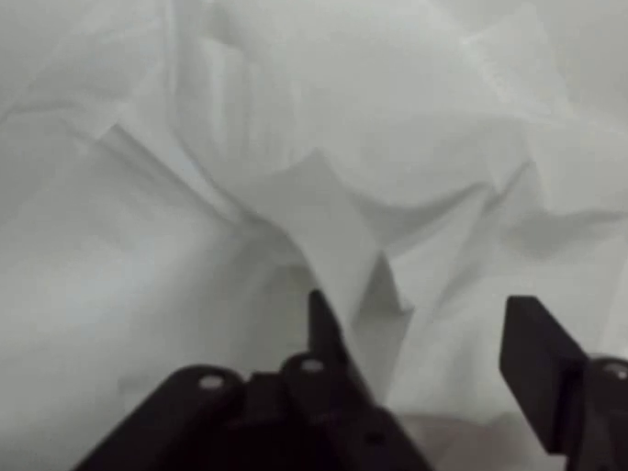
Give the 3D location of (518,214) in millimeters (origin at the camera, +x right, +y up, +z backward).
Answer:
(65, 7, -216)

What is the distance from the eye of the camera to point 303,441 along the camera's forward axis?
4.33 inches

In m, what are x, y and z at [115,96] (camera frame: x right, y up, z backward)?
(-0.063, 0.044, -0.213)

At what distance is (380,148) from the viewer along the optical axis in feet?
0.700

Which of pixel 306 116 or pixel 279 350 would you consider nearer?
pixel 306 116

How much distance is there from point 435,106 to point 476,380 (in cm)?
9.2

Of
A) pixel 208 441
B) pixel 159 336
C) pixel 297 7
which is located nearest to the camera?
pixel 208 441

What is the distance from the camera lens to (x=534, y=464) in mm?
252

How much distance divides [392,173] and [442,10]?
0.054 metres

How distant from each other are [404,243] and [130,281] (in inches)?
3.67

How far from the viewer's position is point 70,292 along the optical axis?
228mm

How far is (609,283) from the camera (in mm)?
235

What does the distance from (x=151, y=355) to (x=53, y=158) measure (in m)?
0.072

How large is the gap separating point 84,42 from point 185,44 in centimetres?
3.1

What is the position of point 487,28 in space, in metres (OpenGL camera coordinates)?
(0.056, 0.066, -0.219)

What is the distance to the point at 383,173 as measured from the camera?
0.212 metres

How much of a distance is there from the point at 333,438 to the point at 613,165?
17.7 cm

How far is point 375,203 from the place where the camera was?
209 mm

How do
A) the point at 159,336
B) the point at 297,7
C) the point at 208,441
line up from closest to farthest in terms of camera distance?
1. the point at 208,441
2. the point at 297,7
3. the point at 159,336

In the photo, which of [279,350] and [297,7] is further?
[279,350]

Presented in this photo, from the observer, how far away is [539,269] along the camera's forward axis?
0.225m

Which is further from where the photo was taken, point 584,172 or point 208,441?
point 584,172

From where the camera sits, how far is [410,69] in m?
0.216
